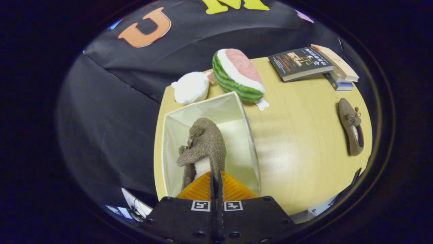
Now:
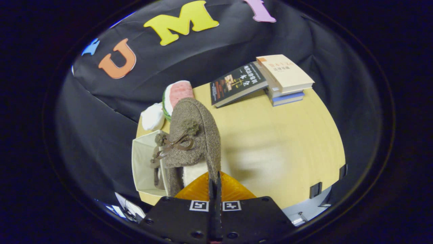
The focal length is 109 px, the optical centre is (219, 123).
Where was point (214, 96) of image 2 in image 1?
[281, 69]
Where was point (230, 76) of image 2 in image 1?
[293, 53]
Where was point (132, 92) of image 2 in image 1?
[156, 63]
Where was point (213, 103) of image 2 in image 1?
[280, 76]
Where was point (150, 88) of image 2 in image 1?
[183, 59]
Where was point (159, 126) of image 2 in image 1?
[202, 100]
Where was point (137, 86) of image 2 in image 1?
[165, 56]
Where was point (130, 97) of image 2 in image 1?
[153, 69]
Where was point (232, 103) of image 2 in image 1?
[299, 80]
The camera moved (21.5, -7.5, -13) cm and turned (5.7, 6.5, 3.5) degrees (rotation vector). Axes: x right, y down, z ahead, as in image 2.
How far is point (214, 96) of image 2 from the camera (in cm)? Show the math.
Match in image 1: (281, 69)
Lens distortion: too large to triangulate
Depth ~ 50.6 cm
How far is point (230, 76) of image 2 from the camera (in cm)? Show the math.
Match in image 1: (293, 53)
Lens distortion: too large to triangulate
Depth ~ 49.0 cm
